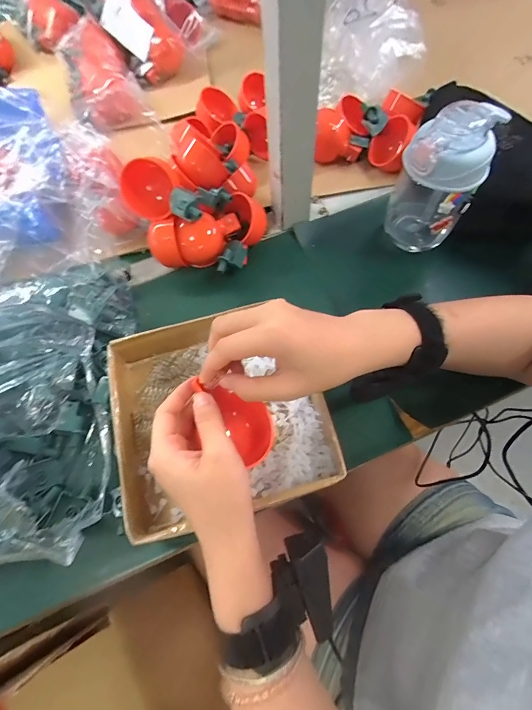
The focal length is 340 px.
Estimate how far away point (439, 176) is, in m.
0.34
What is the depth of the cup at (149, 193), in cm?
38.6
